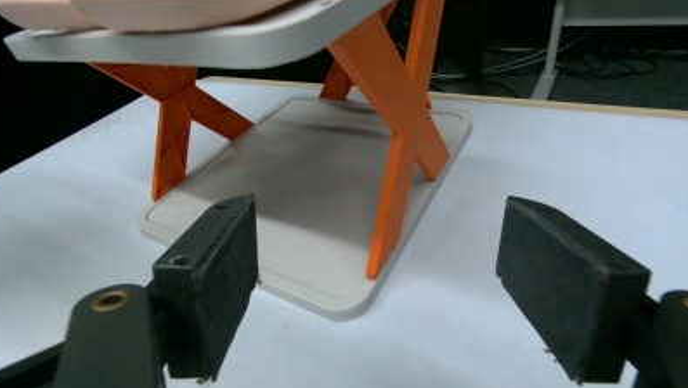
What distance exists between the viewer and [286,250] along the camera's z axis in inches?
11.07

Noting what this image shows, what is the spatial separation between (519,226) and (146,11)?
0.478 feet

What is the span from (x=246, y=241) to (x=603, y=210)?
0.912 feet

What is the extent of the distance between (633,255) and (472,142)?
6.49 inches

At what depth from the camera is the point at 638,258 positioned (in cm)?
23.6

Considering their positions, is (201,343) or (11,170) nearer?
(201,343)

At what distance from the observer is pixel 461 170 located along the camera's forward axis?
335mm

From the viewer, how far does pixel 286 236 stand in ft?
0.961

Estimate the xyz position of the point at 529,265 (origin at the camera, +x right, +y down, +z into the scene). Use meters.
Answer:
(0.043, 0.017, 0.088)

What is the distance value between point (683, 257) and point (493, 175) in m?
0.133

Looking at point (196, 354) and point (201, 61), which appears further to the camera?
point (201, 61)

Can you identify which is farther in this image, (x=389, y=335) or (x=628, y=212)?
(x=628, y=212)

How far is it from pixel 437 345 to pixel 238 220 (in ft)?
0.565

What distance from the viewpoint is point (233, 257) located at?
0.082 m

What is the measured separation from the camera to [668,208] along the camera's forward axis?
262 mm

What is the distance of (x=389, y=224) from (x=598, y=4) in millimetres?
1854

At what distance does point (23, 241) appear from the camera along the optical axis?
0.363 m

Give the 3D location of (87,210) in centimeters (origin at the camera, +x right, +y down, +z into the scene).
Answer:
(-26.6, 1.7, 38.6)

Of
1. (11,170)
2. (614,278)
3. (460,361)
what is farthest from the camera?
(11,170)

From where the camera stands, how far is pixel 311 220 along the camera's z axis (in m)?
0.301

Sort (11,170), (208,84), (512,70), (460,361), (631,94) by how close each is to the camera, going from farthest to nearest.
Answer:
(512,70), (631,94), (208,84), (11,170), (460,361)

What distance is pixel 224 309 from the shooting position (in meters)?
0.077

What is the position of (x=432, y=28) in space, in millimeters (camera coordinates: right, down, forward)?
(55, -104, 236)
